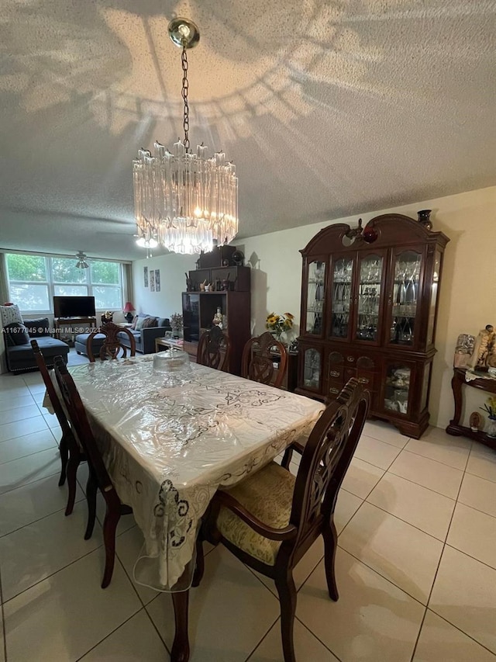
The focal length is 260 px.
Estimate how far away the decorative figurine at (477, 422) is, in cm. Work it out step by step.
Opposite edges: (476, 411), (476, 431)
Real size ≈ 19.0 cm
Size in pixels = 431 − 411 = 20 px
Depth = focal length × real size ÷ size in pixels = 260 × 19.0 ÷ 20 = 247.0 cm
